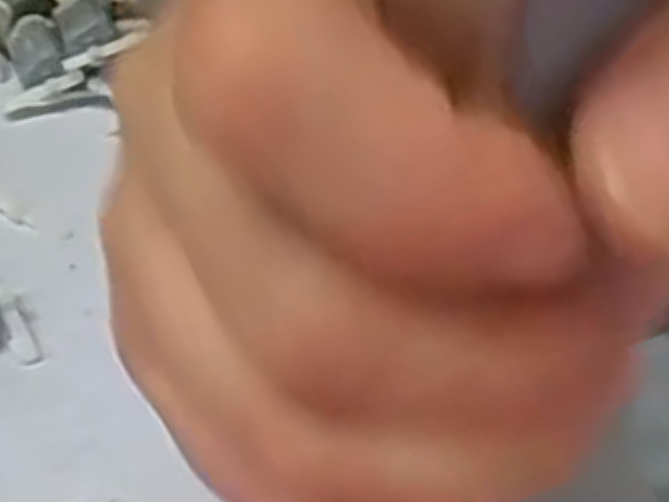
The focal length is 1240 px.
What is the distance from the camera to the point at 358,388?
0.478 feet

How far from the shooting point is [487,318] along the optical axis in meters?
0.140

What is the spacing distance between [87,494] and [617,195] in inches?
9.41

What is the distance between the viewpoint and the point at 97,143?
434 mm

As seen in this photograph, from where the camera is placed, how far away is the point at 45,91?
0.442 m

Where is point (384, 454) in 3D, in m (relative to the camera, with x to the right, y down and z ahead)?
(0.006, 0.025, 0.151)

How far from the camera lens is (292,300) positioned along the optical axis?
14.0 cm

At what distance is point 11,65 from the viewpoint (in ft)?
1.502

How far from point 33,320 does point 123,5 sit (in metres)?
0.140

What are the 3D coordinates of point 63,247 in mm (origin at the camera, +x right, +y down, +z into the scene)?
(-88, -1, 399)

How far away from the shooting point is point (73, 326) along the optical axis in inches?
14.89

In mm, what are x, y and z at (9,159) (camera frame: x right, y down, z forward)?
(-113, -32, 426)

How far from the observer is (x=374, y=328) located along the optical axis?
0.461 ft

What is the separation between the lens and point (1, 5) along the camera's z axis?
0.452 meters
